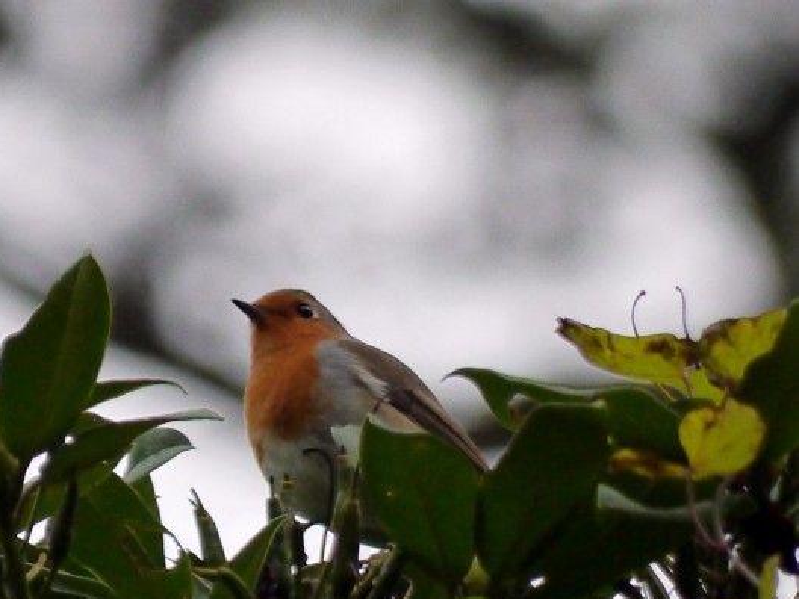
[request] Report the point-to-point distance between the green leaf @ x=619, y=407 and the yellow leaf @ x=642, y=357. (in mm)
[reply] It's about 31 millimeters.
